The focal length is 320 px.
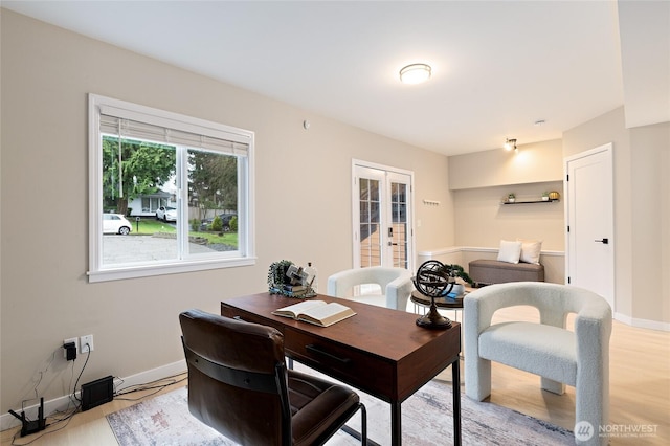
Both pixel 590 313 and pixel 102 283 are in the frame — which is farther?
pixel 102 283

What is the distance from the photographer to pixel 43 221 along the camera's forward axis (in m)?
2.04

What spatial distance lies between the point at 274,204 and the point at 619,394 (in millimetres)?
3166

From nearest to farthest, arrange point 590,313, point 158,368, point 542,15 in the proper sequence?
1. point 590,313
2. point 542,15
3. point 158,368

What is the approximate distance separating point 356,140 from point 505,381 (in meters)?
3.17

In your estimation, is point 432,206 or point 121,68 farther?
point 432,206

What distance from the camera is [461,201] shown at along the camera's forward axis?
6.62m

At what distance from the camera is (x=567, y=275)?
466cm

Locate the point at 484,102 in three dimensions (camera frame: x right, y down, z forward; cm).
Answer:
(165, -134, 351)

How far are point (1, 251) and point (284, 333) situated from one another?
1844mm

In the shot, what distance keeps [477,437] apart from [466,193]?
542cm

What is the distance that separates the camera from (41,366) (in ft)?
6.67

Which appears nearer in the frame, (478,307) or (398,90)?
(478,307)

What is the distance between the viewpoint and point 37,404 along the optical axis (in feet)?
6.57

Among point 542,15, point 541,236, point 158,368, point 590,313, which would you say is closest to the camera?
point 590,313

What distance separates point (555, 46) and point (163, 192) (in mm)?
3308

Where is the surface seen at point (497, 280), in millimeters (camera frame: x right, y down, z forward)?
(2814, 986, 5496)

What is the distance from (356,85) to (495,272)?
4198mm

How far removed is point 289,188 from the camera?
11.4ft

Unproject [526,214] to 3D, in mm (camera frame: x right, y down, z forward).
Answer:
(3495, -163, 5816)

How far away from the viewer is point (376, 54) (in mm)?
2482

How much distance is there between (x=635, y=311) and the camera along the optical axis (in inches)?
142

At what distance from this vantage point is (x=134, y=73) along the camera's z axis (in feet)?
7.93
